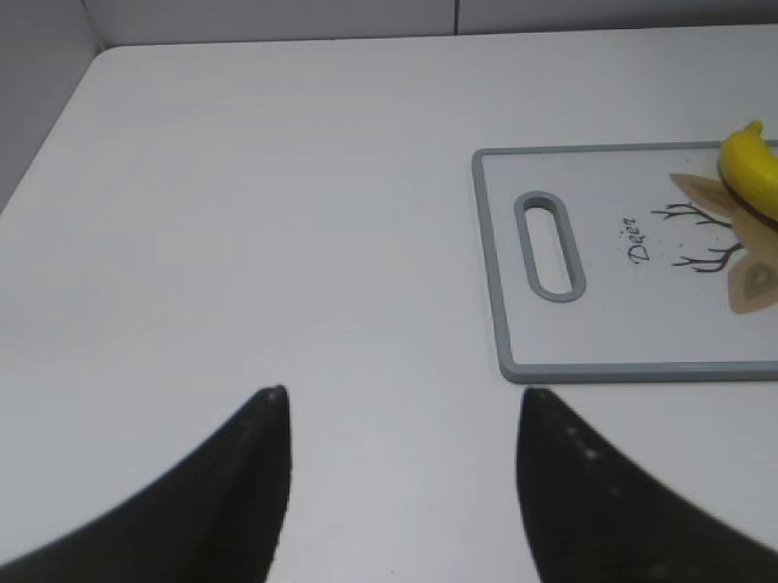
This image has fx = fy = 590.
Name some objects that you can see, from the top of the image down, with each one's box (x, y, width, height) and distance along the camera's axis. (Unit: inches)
yellow banana: [720, 120, 58, 101], 17.8 in
white cutting board: [473, 143, 305, 240], 16.5 in

